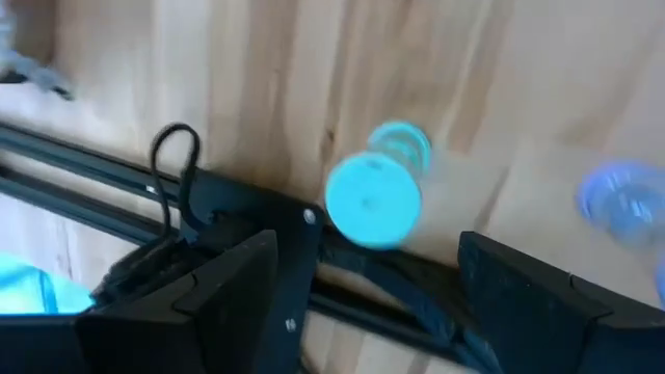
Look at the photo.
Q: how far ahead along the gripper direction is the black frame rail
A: 194 mm
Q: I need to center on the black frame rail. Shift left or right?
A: Left
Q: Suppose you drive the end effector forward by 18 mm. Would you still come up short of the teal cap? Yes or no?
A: Yes
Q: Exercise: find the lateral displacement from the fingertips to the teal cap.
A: Right by 8 mm
